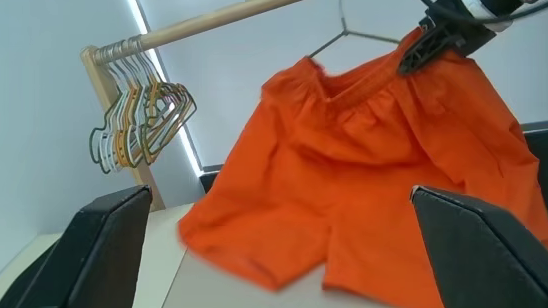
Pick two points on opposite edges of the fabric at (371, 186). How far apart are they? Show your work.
Physical size ≈ 37.9 cm
Opposite edges: (224, 269), (508, 111)
Size in pixels = √((508 − 224)² + (269 − 111)²) = 325 px
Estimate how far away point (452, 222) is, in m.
0.087
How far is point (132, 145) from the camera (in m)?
0.662
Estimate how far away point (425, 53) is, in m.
0.431
